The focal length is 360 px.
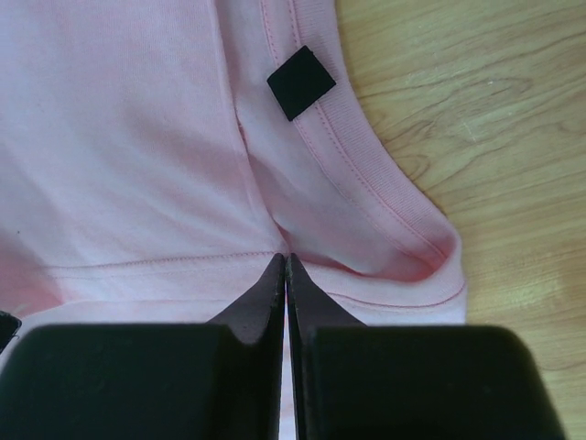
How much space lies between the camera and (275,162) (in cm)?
13.4

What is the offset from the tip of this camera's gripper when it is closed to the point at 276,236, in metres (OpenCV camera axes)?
(-0.004, -0.013, -0.002)

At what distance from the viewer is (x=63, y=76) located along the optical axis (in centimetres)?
13.2

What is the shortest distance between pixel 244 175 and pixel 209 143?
0.059 ft

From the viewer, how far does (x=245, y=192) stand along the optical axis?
140 mm

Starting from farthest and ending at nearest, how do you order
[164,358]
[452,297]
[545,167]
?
[452,297] → [545,167] → [164,358]

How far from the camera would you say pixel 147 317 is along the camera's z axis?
0.632ft

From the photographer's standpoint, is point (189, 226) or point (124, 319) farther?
point (124, 319)

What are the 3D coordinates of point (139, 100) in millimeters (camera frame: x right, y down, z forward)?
(-55, -43, 129)

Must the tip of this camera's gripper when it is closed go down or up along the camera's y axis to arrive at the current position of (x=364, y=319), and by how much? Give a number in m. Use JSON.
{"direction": "down", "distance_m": 0.026}

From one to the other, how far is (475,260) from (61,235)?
18.9 centimetres

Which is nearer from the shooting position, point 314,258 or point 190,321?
point 314,258

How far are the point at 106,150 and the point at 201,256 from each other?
6.0 centimetres

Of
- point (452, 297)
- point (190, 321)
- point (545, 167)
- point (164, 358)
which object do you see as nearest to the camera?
point (164, 358)

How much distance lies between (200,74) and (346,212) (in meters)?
0.073

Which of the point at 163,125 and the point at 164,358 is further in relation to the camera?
the point at 163,125

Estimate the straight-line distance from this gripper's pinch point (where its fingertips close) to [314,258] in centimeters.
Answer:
1.3

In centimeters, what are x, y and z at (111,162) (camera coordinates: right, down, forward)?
(-7.3, -2.3, 14.5)

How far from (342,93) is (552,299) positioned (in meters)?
0.119

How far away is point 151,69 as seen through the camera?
12.4 cm

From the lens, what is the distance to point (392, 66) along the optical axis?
115mm

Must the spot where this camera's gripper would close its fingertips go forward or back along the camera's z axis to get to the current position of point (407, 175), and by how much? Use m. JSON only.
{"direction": "back", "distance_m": 0.018}

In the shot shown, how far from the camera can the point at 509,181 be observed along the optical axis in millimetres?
124

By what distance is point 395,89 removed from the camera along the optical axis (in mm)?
118

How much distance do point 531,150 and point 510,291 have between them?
0.196ft

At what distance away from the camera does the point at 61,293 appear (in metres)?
0.194

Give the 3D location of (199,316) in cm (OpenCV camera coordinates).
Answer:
(-4.7, 5.1, 18.4)
